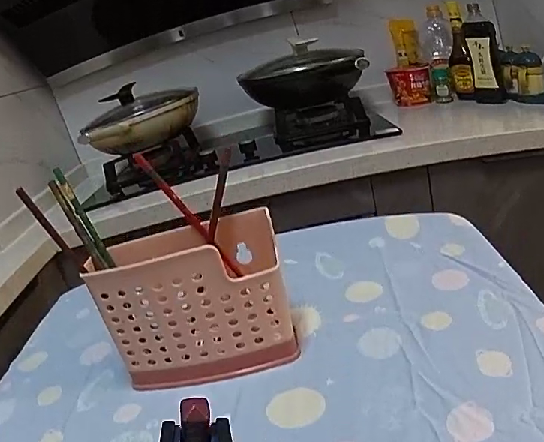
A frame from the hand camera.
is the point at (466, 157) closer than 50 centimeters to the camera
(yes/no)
No.

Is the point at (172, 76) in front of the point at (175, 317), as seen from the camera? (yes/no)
No.

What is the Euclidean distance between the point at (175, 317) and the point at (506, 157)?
76.0 centimeters.

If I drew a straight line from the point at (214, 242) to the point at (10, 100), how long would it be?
100.9 centimeters.

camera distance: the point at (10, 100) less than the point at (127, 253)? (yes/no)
No.

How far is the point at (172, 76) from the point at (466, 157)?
90.7 centimeters.

